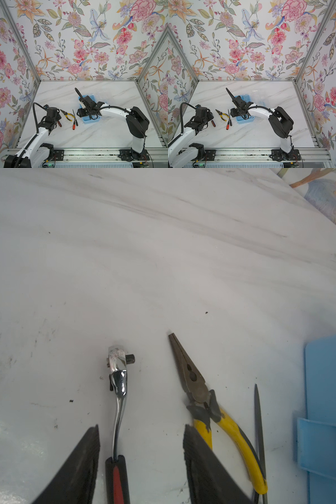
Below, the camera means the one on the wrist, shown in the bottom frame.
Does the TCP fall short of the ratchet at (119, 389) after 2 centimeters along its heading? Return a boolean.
True
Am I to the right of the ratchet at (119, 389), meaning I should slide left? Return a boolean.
True
